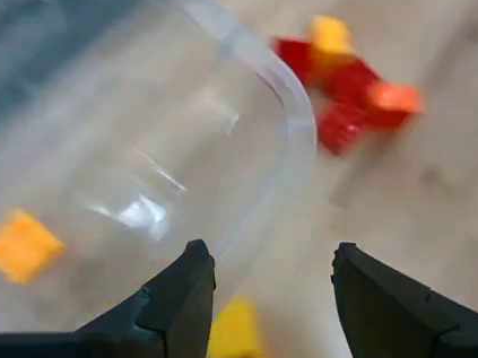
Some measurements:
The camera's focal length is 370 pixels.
How far is it from the fingertips to the yellow cube @ (332, 51)? -> About 210 mm from the yellow cube @ (332, 51).
Please report the distance between the fingertips and the yellow block @ (234, 342). -> 119 mm, roughly.
